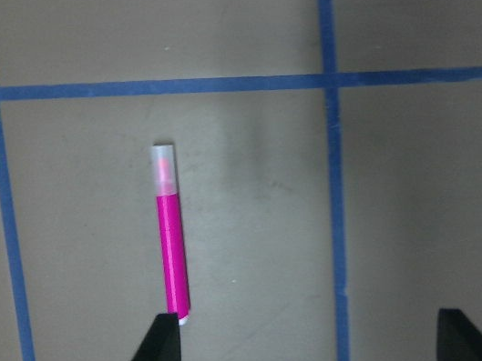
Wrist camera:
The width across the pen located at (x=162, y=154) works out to 16 mm.
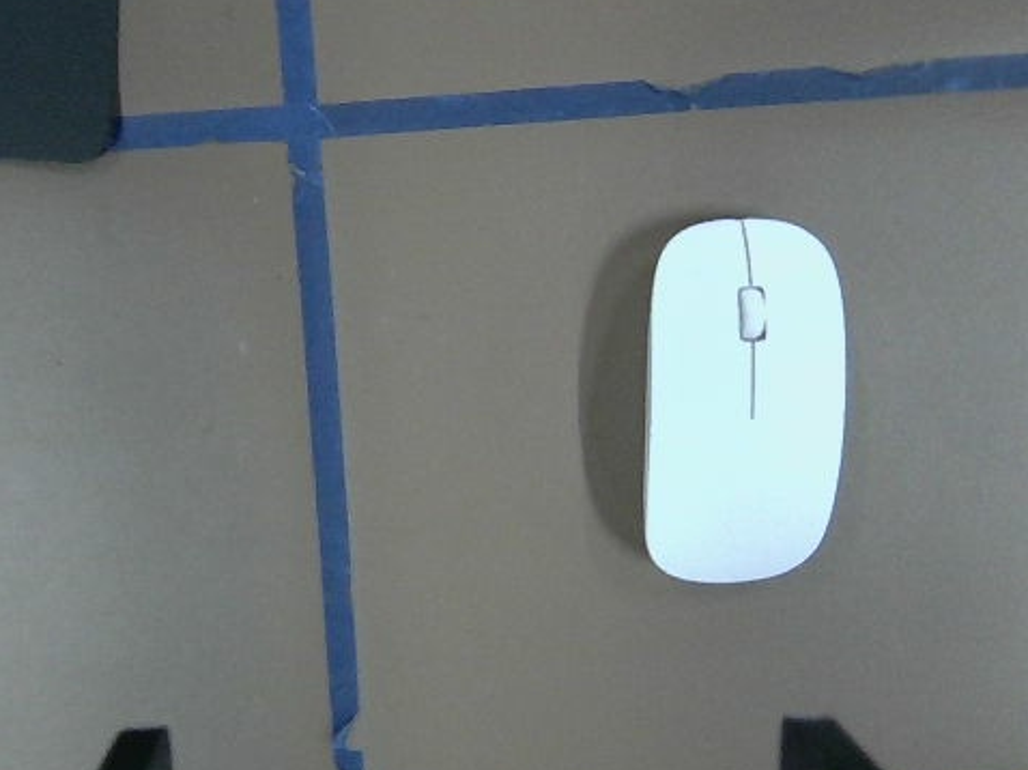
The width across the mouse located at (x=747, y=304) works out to 57 mm.
